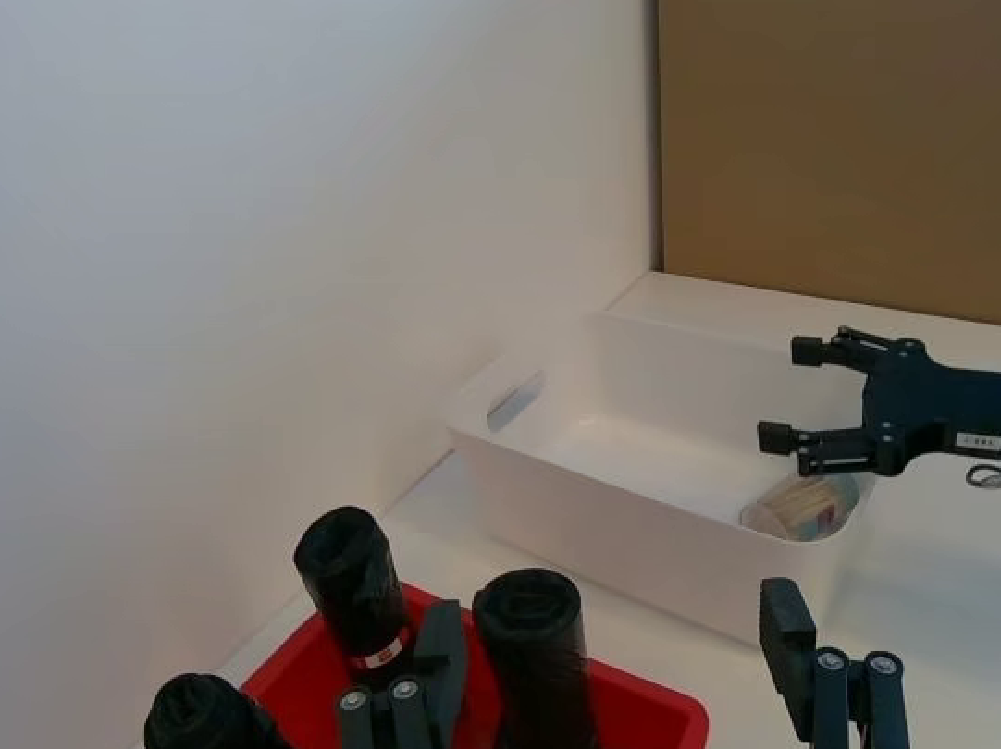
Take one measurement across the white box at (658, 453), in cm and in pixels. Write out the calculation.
Physical size ≈ 21.8 cm
Edge pixels: (619, 589), (694, 330)
Size in the image = √((694 - 619)² + (589 - 330)²) = 270 px
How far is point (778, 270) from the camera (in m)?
0.907
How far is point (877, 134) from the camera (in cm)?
78.1
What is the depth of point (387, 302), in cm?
58.0
